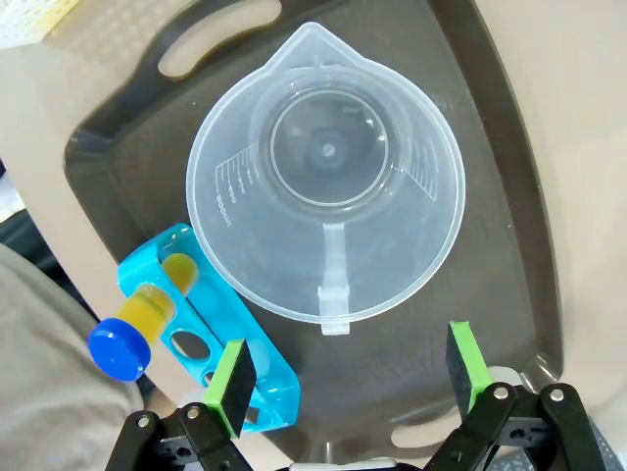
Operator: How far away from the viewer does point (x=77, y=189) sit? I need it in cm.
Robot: 21
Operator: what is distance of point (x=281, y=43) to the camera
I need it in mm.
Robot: 195
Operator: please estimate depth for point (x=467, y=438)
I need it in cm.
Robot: 7
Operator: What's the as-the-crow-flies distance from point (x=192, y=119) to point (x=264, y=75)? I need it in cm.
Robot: 13
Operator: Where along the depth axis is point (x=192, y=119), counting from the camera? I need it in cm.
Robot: 22
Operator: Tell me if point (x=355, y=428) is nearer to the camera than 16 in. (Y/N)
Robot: Y.
